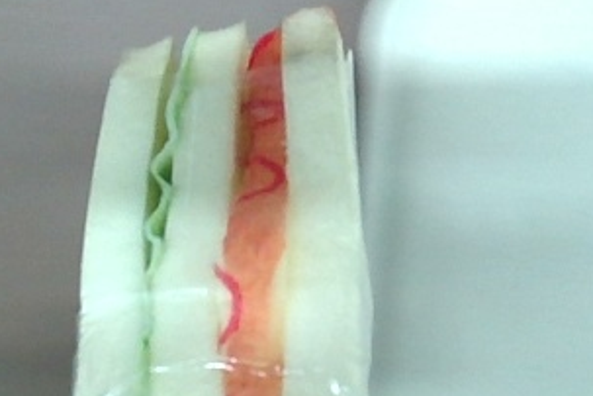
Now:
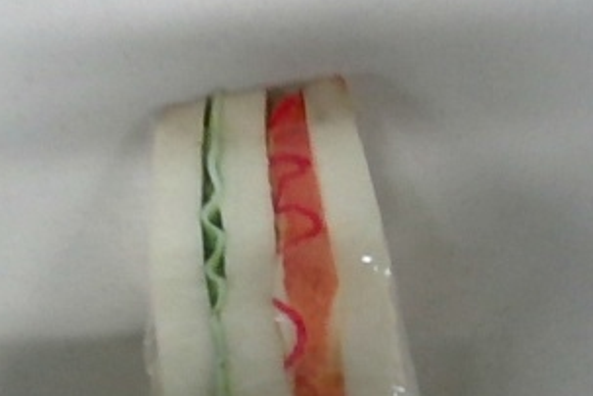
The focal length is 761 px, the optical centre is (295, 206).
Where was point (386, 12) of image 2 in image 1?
out of view
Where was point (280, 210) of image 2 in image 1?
moved
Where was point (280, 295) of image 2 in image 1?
moved
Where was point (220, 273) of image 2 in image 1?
moved
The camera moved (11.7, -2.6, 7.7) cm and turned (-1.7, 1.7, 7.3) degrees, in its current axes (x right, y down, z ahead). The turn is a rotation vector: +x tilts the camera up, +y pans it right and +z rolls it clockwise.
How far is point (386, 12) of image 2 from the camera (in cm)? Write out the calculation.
In image 1: out of view, so can't triangulate
Depth ≈ 18.6 cm
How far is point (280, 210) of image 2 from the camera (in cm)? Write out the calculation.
In image 1: it moved, so can't triangulate
Depth ≈ 16.5 cm
